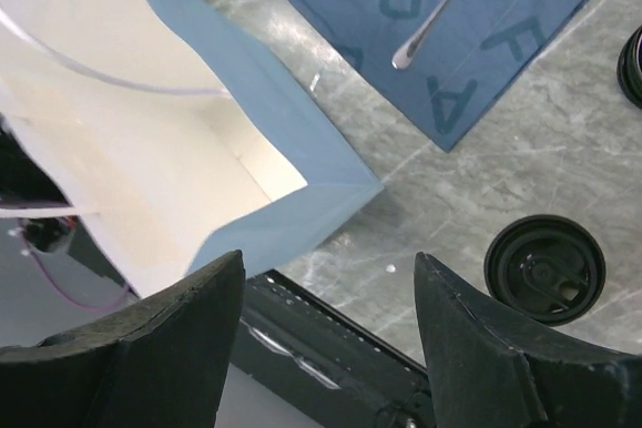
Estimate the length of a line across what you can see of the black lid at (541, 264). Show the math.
Actual size ≈ 8.5 cm
Endpoints: (495, 239), (598, 295)
Apparent size = √((598 - 495)² + (295 - 239)²) = 117 px
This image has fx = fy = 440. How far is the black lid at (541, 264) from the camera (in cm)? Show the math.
Distance = focal length × actual size / apparent size = 440 × 8.5 / 117 = 32.0 cm
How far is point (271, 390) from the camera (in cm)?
50.6
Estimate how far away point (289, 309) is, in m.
0.496
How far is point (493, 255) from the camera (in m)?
0.349
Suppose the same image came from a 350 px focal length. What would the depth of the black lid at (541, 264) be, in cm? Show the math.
Distance = focal length × actual size / apparent size = 350 × 8.5 / 117 = 25.4 cm
